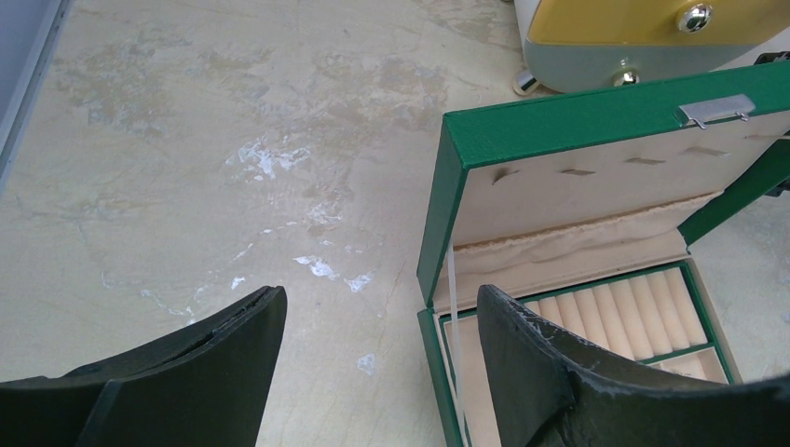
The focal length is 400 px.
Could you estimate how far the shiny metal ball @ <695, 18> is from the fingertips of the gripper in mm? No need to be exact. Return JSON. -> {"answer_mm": 321}
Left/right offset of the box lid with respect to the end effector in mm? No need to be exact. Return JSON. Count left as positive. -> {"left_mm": -72}
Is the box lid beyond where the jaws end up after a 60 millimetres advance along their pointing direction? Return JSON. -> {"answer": true}
